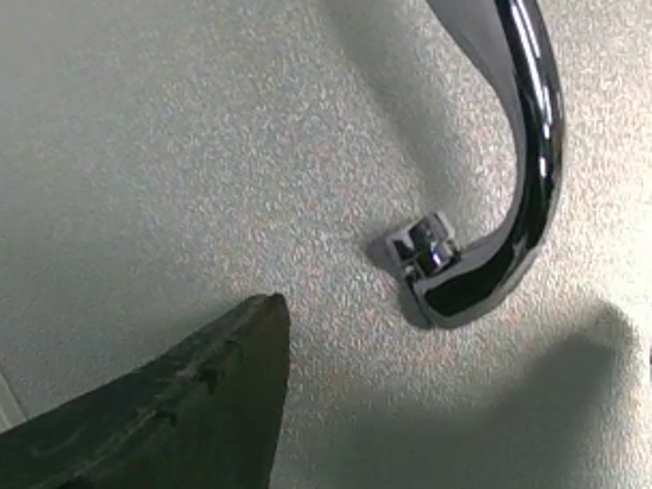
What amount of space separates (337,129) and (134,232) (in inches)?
1.50

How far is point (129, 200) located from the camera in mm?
157

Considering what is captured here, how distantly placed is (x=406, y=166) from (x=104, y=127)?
5.1 centimetres

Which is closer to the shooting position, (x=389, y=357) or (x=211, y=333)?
(x=211, y=333)

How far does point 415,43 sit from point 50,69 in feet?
0.202

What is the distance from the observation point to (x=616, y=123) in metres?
0.166

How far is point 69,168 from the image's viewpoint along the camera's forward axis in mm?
156

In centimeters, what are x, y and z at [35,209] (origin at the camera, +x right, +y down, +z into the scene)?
(-4.5, -0.6, 15.5)

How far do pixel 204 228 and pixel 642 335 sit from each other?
0.080 m

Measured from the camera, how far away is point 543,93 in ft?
0.416

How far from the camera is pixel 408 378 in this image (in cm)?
16.2

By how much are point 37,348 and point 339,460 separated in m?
0.051

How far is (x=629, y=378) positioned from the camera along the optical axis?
0.162m

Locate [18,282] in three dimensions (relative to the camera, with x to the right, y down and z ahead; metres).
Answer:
(-0.047, 0.006, 0.153)

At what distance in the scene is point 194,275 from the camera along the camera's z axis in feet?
0.513

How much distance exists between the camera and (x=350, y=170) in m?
0.162

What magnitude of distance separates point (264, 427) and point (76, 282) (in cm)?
4.0

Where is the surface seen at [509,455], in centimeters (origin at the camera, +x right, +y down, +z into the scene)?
(3.3, 3.7, 16.1)

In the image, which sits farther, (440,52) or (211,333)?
(440,52)

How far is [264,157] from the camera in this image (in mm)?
160

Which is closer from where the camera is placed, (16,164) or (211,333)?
(211,333)
